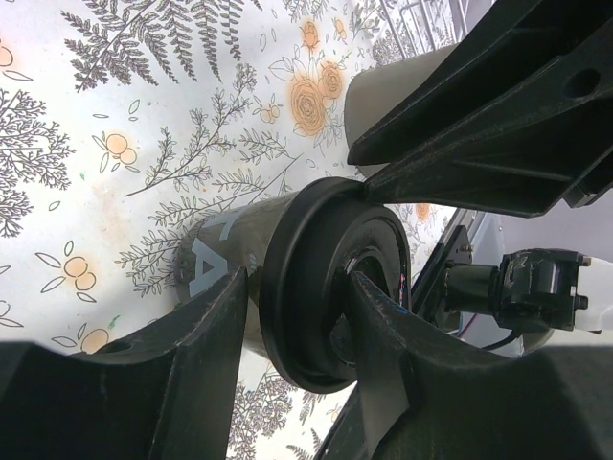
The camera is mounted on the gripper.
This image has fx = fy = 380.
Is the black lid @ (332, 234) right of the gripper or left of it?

right

